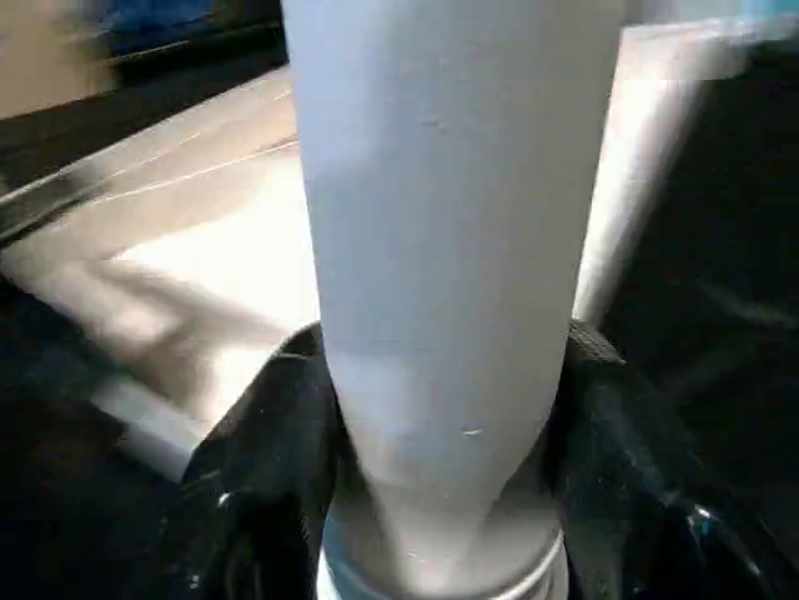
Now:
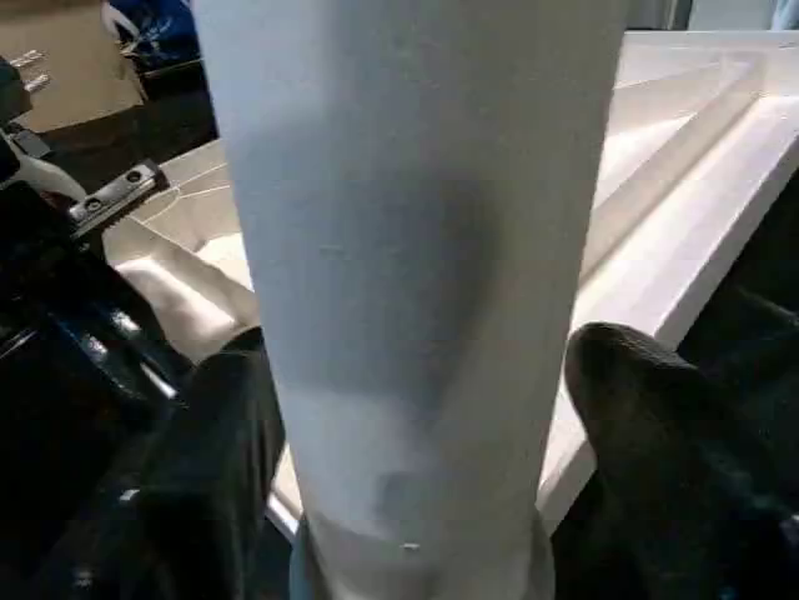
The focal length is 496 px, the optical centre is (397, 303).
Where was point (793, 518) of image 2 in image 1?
on the gripper
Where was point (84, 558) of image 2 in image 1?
on the gripper
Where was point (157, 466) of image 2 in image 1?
on the gripper
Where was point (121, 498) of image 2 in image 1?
on the gripper
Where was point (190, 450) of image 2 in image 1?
on the gripper
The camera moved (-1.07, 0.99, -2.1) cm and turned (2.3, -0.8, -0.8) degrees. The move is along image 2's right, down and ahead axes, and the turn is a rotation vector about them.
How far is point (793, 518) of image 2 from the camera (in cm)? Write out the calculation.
Same point in image 1: it moves with the camera, so can't triangulate
Depth ≈ 5.3 cm
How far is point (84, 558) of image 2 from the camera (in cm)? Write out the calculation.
Same point in image 1: it moves with the camera, so can't triangulate
Depth ≈ 5.2 cm
